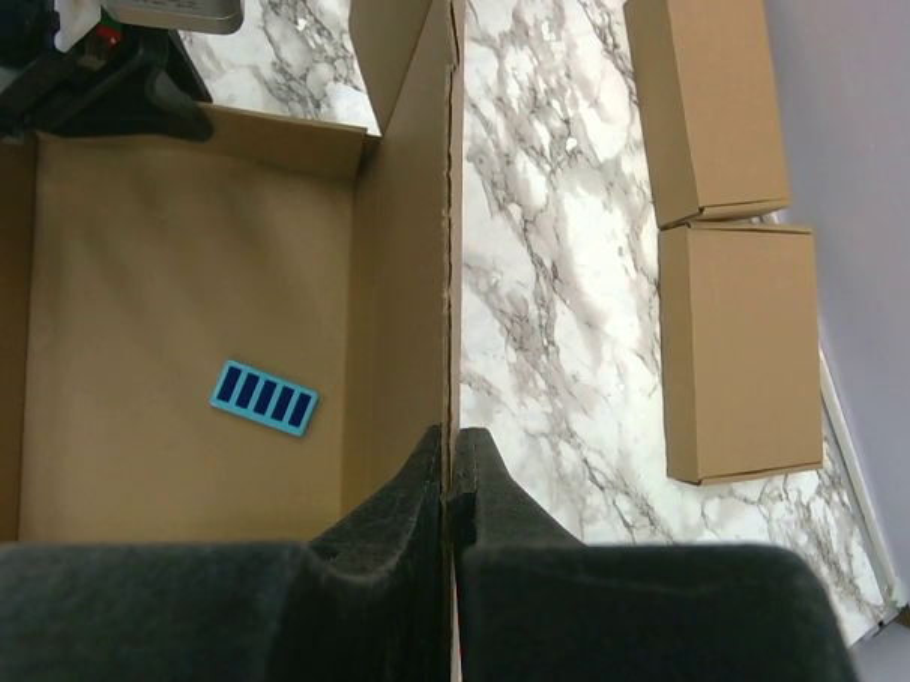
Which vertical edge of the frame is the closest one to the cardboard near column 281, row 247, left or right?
Left.

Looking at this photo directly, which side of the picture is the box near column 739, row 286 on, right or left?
Right.

